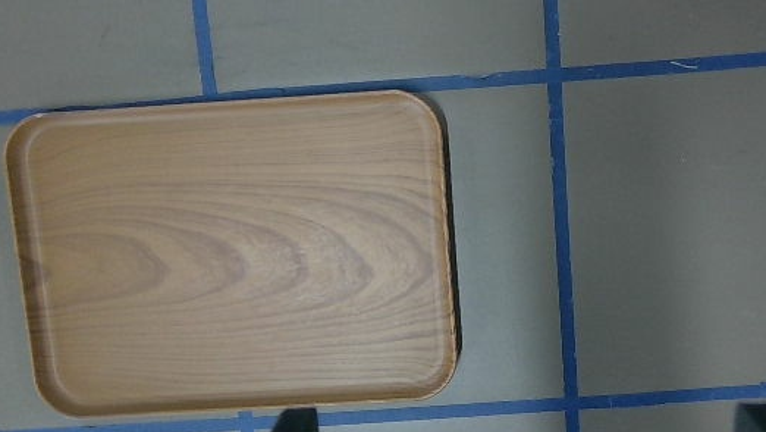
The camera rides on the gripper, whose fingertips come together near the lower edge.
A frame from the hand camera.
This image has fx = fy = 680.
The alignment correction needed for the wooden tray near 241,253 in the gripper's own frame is 0.18 meters left and 0.03 meters down.
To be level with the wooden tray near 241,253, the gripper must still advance 0.33 meters.
